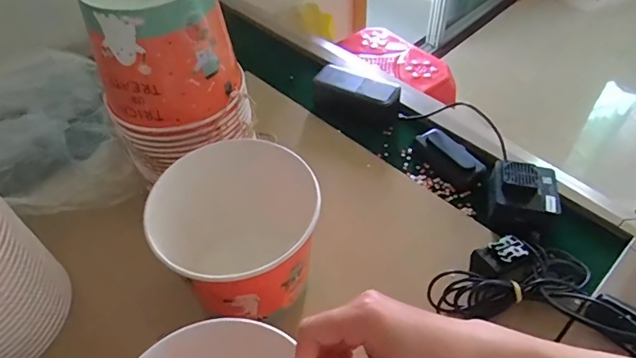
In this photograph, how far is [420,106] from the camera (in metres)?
0.72

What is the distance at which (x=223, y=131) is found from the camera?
0.54m

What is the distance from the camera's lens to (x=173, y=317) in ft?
1.84

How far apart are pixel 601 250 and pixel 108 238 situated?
576mm

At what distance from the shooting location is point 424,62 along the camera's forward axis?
3.600 ft

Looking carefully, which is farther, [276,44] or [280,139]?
[276,44]

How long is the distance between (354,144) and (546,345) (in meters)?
0.39

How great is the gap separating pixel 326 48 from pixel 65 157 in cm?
47.6

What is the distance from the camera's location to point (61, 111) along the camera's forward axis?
717 mm

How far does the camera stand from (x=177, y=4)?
0.45m

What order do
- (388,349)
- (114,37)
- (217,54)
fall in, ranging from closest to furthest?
(388,349), (114,37), (217,54)

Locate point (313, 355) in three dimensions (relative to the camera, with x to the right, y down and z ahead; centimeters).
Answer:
(-0.3, 11.5, 30.3)

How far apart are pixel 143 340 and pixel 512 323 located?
41.3 cm

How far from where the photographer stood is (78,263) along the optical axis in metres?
0.53

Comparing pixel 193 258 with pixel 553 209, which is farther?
pixel 553 209

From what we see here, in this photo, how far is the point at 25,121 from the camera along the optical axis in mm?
641

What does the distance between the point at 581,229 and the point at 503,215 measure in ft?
0.33

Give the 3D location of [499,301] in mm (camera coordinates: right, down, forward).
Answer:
(192, 129, 491)

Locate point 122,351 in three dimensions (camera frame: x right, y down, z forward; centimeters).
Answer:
(-22.2, 19.6, 52.8)

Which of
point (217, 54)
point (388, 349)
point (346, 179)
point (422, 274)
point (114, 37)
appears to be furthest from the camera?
point (346, 179)

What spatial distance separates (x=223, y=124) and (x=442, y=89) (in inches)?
25.22

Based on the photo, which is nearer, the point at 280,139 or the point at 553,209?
the point at 553,209

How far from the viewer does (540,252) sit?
51.6 centimetres
